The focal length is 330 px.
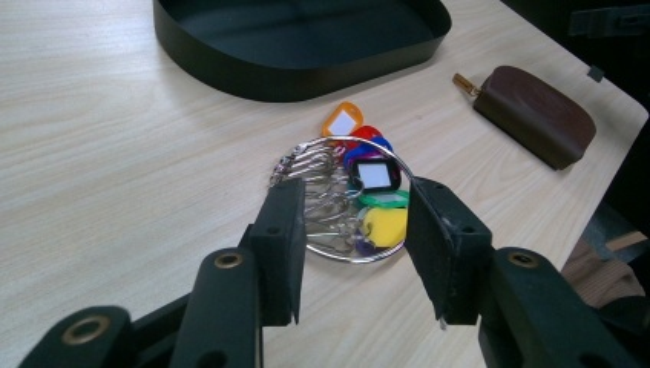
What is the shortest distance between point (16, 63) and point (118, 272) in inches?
5.53

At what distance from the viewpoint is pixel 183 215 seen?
0.545 ft

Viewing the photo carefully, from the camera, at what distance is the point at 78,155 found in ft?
0.54

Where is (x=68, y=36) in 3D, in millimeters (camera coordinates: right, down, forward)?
(-162, -93, 207)

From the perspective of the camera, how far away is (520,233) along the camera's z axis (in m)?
0.23

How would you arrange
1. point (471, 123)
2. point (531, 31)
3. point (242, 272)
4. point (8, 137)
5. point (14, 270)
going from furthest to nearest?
point (531, 31), point (471, 123), point (8, 137), point (14, 270), point (242, 272)

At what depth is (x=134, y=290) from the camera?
0.14 metres

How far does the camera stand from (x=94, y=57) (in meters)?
0.20

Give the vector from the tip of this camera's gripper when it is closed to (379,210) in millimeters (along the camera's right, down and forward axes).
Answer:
(20, 7, 71)

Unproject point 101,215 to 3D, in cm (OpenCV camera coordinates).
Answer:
(-10.4, 1.4, 15.4)

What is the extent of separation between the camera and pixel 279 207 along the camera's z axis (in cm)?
8.7

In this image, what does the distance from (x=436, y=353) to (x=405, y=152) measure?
13.5cm

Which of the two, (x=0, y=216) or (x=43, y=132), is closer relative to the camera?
(x=0, y=216)

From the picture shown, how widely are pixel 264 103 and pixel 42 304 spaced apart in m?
0.16

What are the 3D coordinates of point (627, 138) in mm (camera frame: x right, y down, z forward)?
(358, -54, 391)

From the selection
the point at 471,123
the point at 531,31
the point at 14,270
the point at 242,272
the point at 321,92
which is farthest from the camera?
the point at 531,31

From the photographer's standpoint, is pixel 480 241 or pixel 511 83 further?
pixel 511 83

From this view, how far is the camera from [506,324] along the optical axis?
0.06 metres

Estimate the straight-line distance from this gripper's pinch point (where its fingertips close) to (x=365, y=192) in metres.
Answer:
0.08

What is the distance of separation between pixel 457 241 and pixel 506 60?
41.9 centimetres

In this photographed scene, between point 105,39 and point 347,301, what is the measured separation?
22.4cm

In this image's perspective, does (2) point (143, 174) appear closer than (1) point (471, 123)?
Yes

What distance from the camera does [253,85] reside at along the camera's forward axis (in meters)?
0.21

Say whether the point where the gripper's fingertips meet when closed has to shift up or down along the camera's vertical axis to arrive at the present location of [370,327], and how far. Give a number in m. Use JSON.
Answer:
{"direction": "down", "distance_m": 0.063}

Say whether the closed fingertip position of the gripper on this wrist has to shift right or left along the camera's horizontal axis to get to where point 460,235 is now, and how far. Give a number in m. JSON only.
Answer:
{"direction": "right", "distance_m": 0.020}

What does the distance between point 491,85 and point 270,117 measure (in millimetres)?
207

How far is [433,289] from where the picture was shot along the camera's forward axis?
8.4 cm
